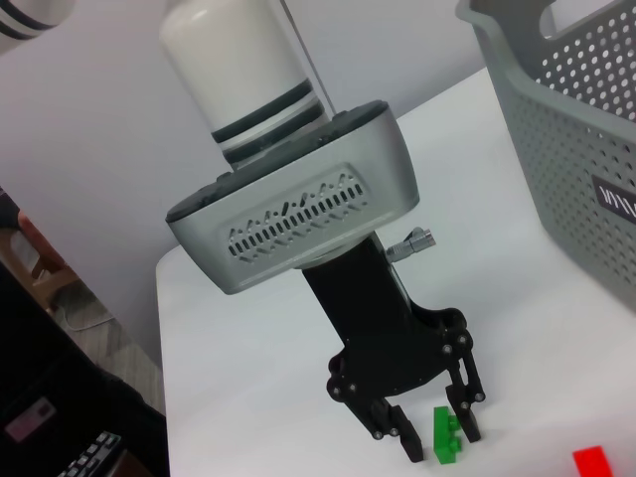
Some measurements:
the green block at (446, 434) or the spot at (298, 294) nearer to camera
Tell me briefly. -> It looks like the green block at (446, 434) is nearer.
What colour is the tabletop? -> White
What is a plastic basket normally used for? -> It is normally used for storing or carrying things.
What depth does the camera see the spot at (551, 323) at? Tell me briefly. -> Roughly 16.8 inches.
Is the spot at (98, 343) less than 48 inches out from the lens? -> no
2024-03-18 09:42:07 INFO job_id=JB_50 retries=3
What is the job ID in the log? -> The job ID is JB_50.
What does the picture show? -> A robot arm with a black two-fingered gripper reaches down to a green block on a white table, with a red block and a grey basket nearby.
